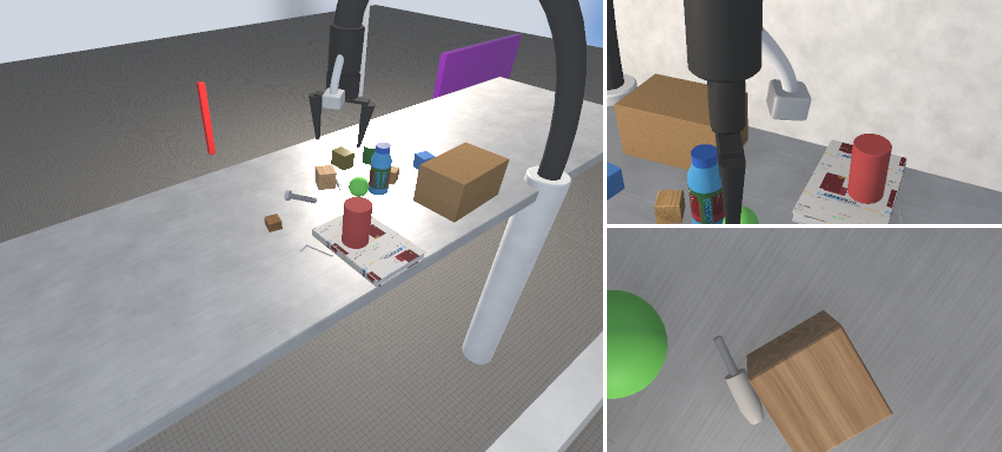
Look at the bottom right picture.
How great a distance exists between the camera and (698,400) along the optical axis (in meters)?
0.21

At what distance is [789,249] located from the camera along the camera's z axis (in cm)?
20.3

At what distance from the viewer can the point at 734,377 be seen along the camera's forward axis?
0.660ft

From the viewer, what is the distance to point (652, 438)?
21.2cm

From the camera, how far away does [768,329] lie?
20.9cm

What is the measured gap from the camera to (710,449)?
0.711 feet

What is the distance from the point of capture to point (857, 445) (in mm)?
226

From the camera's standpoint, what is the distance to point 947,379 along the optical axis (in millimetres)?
225
